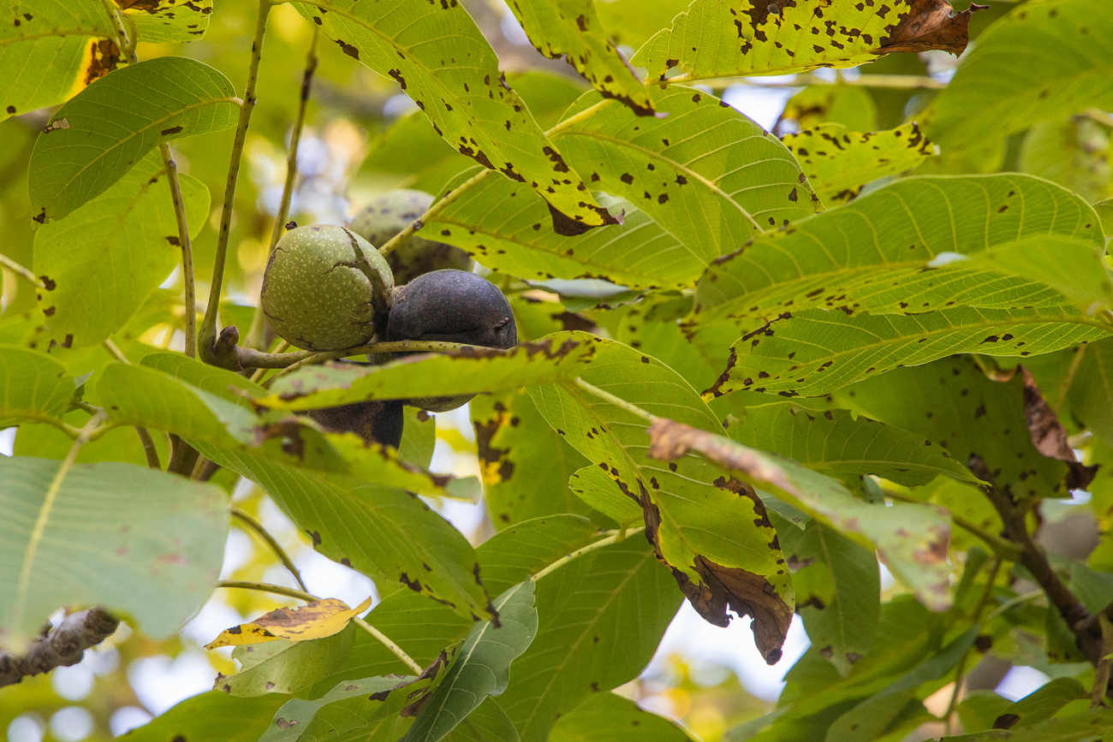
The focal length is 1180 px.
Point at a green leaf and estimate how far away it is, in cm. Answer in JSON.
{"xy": [897, 251], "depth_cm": 33.2}
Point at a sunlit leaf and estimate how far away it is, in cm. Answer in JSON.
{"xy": [688, 166], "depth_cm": 41.8}
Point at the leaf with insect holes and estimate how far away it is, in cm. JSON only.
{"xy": [678, 492], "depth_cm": 37.2}
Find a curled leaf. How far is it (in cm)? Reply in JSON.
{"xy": [292, 624], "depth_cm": 38.9}
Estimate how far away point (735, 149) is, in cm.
41.0
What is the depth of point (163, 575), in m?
0.273
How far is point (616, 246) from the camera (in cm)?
46.4
